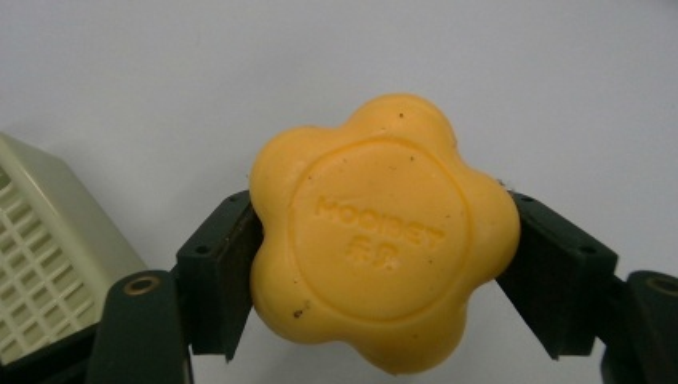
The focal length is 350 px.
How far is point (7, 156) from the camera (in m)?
0.141
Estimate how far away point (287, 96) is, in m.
0.184
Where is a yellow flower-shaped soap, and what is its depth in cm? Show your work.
Position in the image: (392, 228)
Edges: (299, 341), (442, 115)
Apparent size = √((442 - 299)² + (341 - 115)²) = 267 px
True size ≈ 5.7 cm
Distance from the camera = focal length · true size / apparent size = 350 · 5.7 / 267 = 7.5 cm
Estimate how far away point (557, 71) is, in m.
0.183
